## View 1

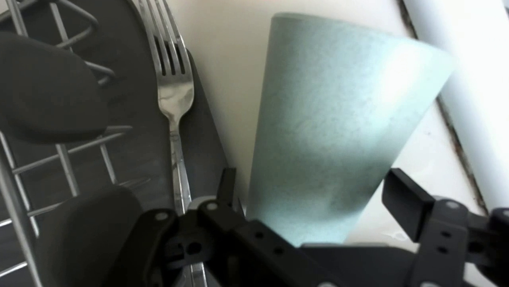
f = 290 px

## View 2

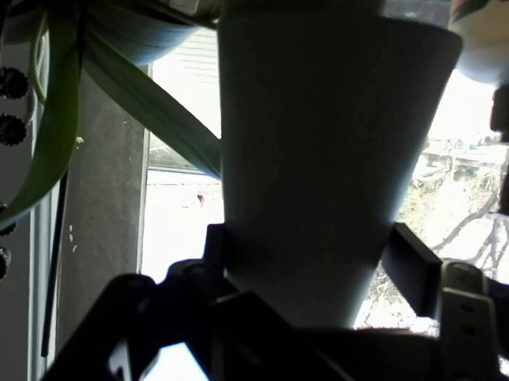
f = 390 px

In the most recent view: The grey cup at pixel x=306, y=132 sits 10.9 cm from the camera.
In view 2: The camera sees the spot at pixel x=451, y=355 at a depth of 7.7 cm.
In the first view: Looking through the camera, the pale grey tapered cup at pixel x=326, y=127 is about 11.7 cm away.
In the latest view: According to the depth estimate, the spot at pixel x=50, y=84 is 15.0 cm from the camera.
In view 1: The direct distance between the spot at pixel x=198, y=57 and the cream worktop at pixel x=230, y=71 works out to 2.6 cm.
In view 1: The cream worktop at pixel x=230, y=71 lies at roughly 20.4 cm from the camera.
